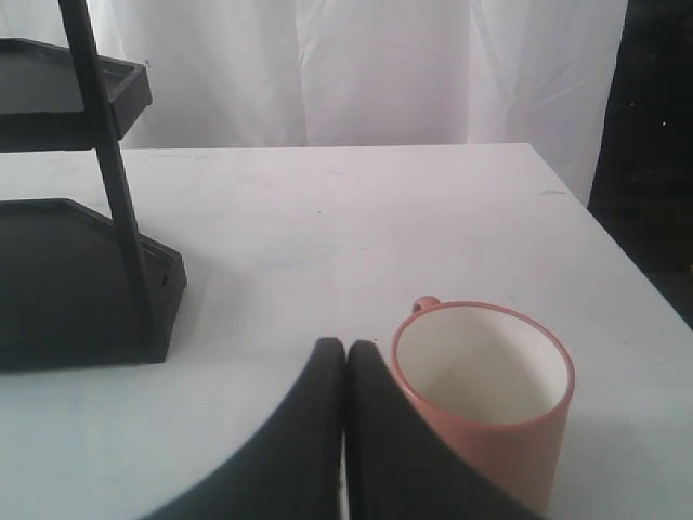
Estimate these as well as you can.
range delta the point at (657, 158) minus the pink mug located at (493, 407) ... 1.339 m.
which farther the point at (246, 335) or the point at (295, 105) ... The point at (295, 105).
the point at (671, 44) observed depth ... 1.453 m.
